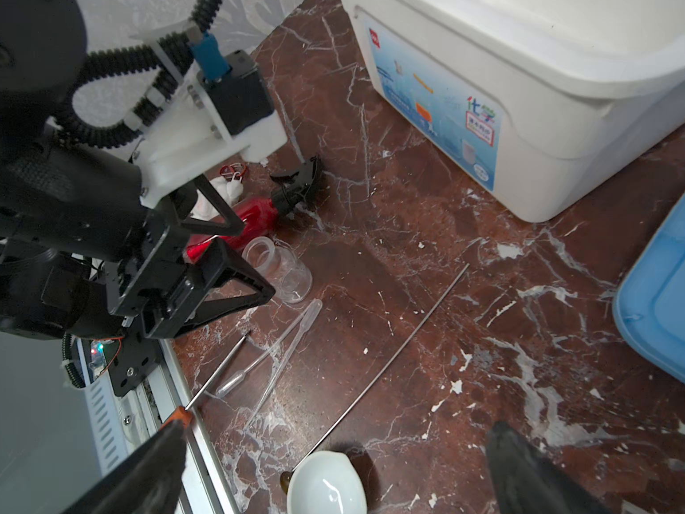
* **the spot at <583, 61>-the spot at <297, 327> closer to camera:** The spot at <583, 61>
* **range to the spot at <554, 71>:** 0.14 metres
* **viewer distance to the spot at <479, 203>:** 0.31 metres
* **d(the spot at <210, 318>, the spot at <373, 489>):** 0.19 metres
* **the spot at <583, 61> → the spot at <554, 71> length:** 0.01 metres
* **the spot at <210, 318> observed depth:** 0.20 metres
